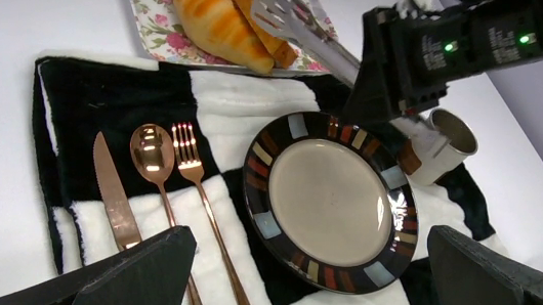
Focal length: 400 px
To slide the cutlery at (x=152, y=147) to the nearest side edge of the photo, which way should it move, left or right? Left
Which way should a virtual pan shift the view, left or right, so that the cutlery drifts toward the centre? Left
